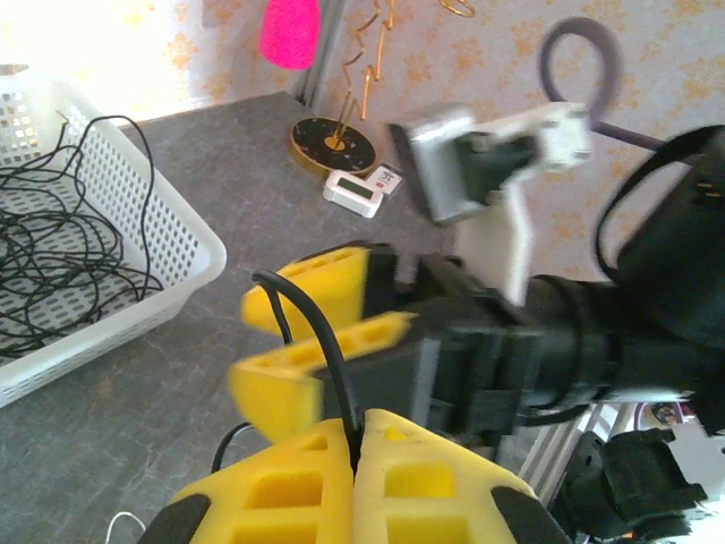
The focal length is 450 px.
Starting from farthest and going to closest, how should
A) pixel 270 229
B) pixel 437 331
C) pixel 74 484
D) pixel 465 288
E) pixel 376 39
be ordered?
pixel 376 39 → pixel 270 229 → pixel 74 484 → pixel 465 288 → pixel 437 331

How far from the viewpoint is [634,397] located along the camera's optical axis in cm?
19.0

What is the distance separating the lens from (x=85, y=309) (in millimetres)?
449

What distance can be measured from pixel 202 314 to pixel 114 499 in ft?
0.642

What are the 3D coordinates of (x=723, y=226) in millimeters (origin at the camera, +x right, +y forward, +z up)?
(118, 142, 15)

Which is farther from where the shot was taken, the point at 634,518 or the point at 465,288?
the point at 634,518

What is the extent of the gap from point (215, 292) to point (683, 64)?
0.620 m

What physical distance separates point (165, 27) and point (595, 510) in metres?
0.784

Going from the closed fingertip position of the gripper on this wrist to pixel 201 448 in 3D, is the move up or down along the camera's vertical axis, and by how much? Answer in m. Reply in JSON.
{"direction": "down", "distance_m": 0.127}

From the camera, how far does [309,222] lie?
2.132ft

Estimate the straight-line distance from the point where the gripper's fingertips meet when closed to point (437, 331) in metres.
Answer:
0.051

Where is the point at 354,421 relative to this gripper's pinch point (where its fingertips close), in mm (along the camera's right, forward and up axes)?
(-2, -9, 7)

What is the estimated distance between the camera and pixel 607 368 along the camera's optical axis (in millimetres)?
181

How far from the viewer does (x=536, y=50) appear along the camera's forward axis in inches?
24.82

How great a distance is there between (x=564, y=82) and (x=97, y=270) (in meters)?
0.640

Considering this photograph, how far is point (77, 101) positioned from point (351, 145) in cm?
41.7

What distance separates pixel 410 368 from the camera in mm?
131

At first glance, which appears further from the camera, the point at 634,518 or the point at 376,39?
the point at 376,39

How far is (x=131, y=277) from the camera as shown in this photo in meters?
0.489

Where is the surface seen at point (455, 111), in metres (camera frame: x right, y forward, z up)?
(0.033, 0.150, 0.055)

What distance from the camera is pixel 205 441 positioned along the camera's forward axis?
0.415 m

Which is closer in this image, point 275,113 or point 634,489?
point 634,489

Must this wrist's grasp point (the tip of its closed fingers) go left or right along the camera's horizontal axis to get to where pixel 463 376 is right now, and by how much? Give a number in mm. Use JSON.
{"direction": "right", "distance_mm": 34}

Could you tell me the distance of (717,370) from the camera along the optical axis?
0.190m

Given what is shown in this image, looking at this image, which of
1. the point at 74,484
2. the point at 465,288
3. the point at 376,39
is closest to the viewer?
the point at 465,288

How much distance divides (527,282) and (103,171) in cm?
49.5

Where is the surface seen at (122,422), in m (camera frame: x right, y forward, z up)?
(-0.213, 0.402, -0.136)
